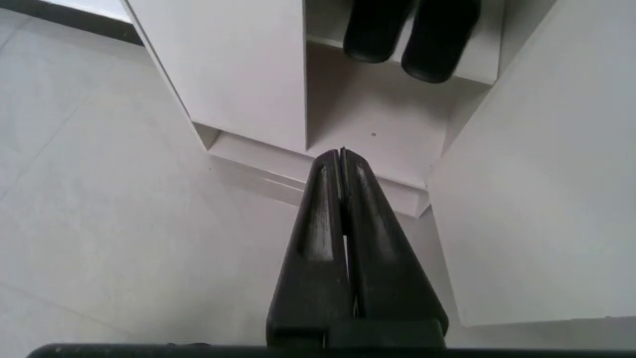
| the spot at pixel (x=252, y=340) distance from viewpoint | 68.4cm. |
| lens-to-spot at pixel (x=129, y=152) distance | 88.8cm. |
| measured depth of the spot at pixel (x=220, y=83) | 58.5cm. |
